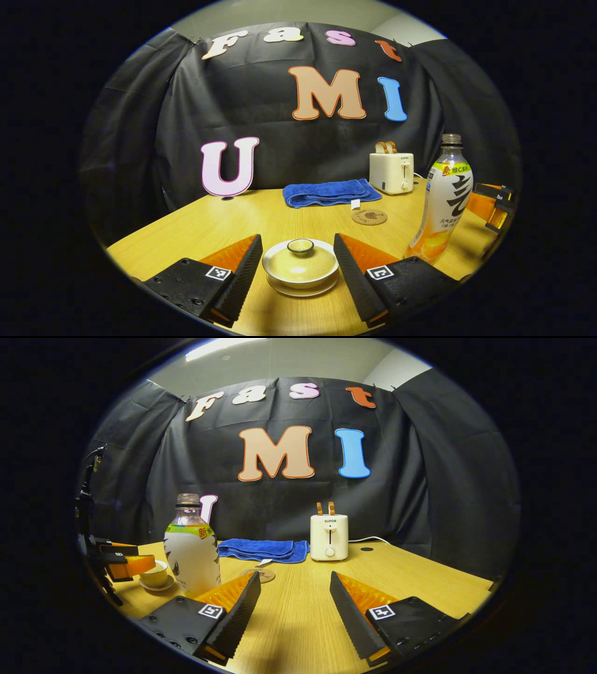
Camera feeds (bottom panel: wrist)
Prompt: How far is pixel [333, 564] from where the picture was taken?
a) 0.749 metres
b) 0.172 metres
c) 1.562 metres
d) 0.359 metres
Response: d

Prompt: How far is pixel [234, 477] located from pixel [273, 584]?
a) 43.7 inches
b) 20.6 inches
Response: b

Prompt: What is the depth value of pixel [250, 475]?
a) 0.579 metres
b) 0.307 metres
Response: a

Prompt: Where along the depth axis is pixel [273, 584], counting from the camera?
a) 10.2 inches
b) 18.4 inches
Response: a

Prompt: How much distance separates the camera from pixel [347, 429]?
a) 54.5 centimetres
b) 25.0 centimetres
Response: a

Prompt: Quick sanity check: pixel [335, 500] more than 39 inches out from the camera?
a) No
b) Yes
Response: a

